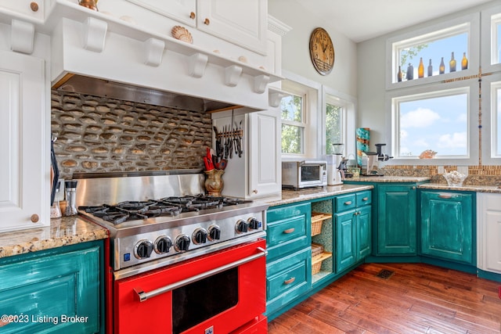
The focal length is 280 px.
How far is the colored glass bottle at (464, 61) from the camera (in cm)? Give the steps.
Endpoints: (464, 52), (464, 69)
Real size: about 21.7 cm
Apparent size = 69 - 52 = 17 px
Distance from the camera = focal length * real size / apparent size = 280 * 21.7 / 17 = 357.4 cm
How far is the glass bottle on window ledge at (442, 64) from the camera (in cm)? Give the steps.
Endpoints: (442, 57), (442, 74)
Real size: about 22.0 cm
Apparent size = 74 - 57 = 17 px
Distance from the camera = focal length * real size / apparent size = 280 * 22.0 / 17 = 362.4 cm
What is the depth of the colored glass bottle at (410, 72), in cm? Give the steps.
Endpoints: (410, 62), (409, 80)
Real size: about 24.1 cm
Apparent size = sqrt((410 - 409)^2 + (80 - 62)^2) = 18 px
Distance from the camera = focal length * real size / apparent size = 280 * 24.1 / 18 = 374.9 cm
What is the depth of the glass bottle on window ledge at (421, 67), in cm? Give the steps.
Endpoints: (421, 57), (421, 78)
Real size: about 27.8 cm
Apparent size = 78 - 57 = 21 px
Distance from the camera = focal length * real size / apparent size = 280 * 27.8 / 21 = 370.7 cm
